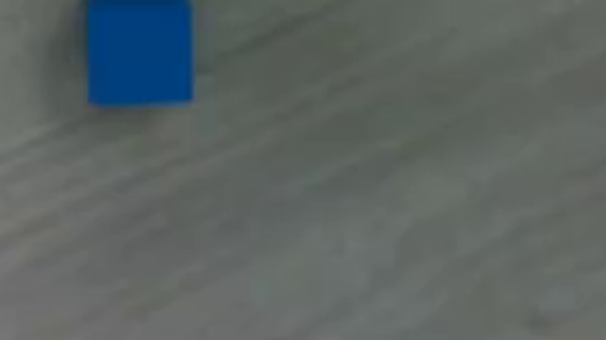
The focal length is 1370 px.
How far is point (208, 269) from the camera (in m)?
0.376
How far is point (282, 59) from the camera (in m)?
0.363
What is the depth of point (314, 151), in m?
0.370
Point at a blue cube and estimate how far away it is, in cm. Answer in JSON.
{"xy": [140, 25], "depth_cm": 33.1}
